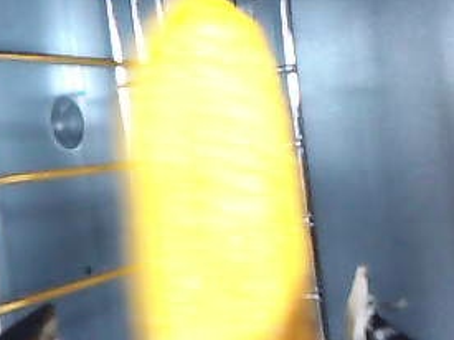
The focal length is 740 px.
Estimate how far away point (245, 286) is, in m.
0.167
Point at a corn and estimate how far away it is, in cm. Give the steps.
Position in the image: (223, 283)
Opposite edges: (132, 285), (311, 283)
Span in the image = sqrt((311 - 132)^2 + (285 - 283)^2) = 179 px
Actual span: about 4.2 cm
Depth = focal length * actual span / span in the image = 740 * 4.2 / 179 = 17.4 cm
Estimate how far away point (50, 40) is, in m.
0.255
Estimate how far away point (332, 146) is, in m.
0.348
